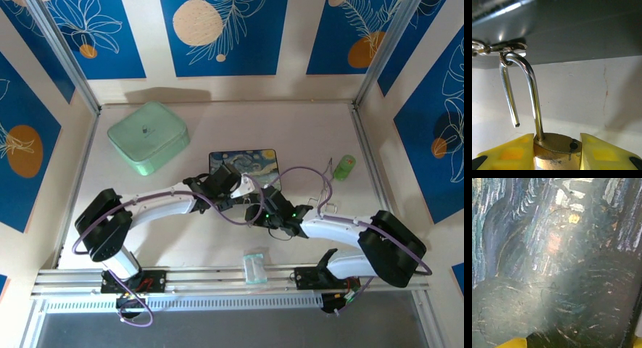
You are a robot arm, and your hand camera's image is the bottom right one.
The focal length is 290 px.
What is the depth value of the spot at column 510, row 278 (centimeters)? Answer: It's about 10.0 centimeters away.
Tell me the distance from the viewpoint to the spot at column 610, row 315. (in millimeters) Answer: Its depth is about 84 millimeters.
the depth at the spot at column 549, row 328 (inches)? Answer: Estimated at 3.7 inches.
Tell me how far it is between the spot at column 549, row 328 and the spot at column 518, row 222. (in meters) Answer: About 0.036 meters apart.
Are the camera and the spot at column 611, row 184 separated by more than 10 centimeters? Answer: no
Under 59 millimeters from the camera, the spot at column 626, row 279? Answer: no
